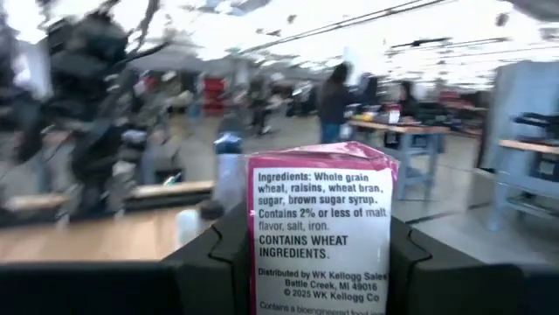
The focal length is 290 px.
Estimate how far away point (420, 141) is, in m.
3.455
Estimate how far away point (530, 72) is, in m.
3.372
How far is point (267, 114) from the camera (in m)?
5.438
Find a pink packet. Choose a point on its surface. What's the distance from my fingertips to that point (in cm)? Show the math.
Where the fingertips would meet: at (305, 204), depth ≈ 10.9 cm
Pink packet: at (320, 186), depth ≈ 7.3 cm
Ahead = object depth - fingertip depth = 7.3 - 10.9 = -3.6 cm
Right of the fingertips ≈ 0.0 cm
Down from the fingertips ≈ -1.1 cm
Total distance = sqrt(ahead^2 + right^2 + down^2) = sqrt((-3.6)^2 + 0.0^2 + (-1.1)^2) = 3.8 cm
